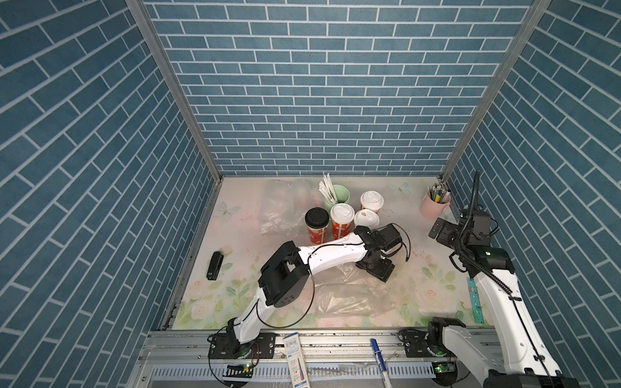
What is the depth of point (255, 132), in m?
1.062
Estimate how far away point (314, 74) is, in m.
0.874
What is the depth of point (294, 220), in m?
1.019
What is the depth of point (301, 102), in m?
0.964
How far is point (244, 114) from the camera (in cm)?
100.3
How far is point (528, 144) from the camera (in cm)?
77.0
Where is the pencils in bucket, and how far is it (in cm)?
(440, 193), 96.5 cm
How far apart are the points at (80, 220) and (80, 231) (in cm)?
2.3
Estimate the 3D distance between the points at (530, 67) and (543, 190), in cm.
40.0
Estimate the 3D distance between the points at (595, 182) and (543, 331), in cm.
46.2
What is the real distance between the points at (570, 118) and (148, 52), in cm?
127.2
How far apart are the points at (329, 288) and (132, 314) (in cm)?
60.5
